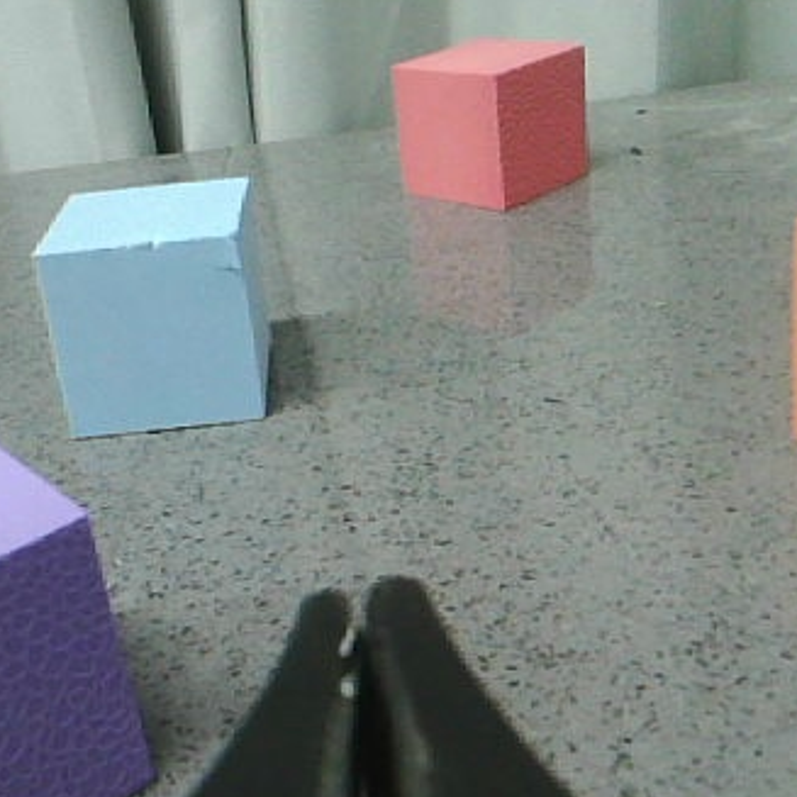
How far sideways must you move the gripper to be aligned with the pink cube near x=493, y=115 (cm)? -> For the pink cube near x=493, y=115: 5.3 centimeters right.
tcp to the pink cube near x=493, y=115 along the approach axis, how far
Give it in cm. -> About 40.8 centimeters along the axis.
